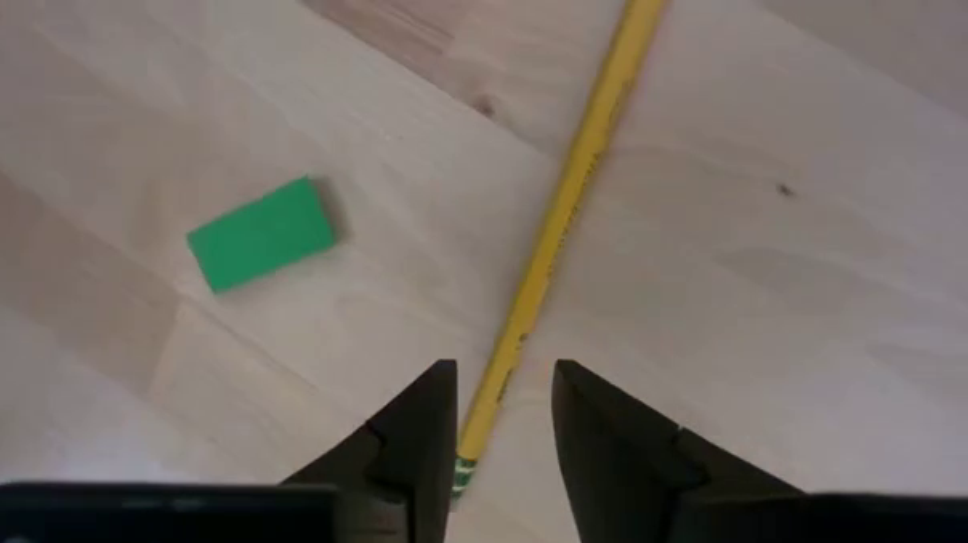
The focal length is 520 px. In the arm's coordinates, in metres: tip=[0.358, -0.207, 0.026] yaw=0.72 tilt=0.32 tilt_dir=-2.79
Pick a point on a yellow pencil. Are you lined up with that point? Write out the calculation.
Yellow pencil: at (624, 61)
Where the gripper would land: (532, 342)
Offset right in the picture ≈ 0.020 m
Offset up in the picture ≈ 0.068 m
Picture right, in the arm's axes = (cos(yaw), sin(yaw)) = (cos(0.72), sin(0.72)) = (0.752, 0.659)
Picture up, in the arm's axes = (-sin(yaw), cos(yaw)) = (-0.659, 0.752)
Move = offset right · picture right + offset up · picture up = 0.020 · (0.752, 0.659) + 0.068 · (-0.659, 0.752) = (-0.030, 0.064) m
Goal = tip + move = (0.358, -0.207) + (-0.030, 0.064) = (0.328, -0.143) m
Length of the move = √((-0.030)² + 0.064²) = 0.071 m
Lined up (within 0.02 m)? 0.071 ≥ 0.02, so no
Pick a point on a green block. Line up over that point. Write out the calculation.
Green block: at (271, 231)
Where the gripper would land: (532, 342)
Offset right in the picture ≈ -0.073 m
Offset up in the picture ≈ 0.028 m
Picture right, in the arm's axes = (cos(yaw), sin(yaw)) = (cos(0.72), sin(0.72)) = (0.752, 0.659)
Picture up, in the arm's axes = (-sin(yaw), cos(yaw)) = (-0.659, 0.752)
Move = offset right · picture right + offset up · picture up = -0.073 · (0.752, 0.659) + 0.028 · (-0.659, 0.752) = (-0.073, -0.027) m
Goal = tip + move = (0.358, -0.207) + (-0.073, -0.027) = (0.285, -0.234) m
Length of the move = √((-0.073)² + (-0.027)²) = 0.078 m
Already lined up (within 0.02 m)? 0.078 ≥ 0.02, so no
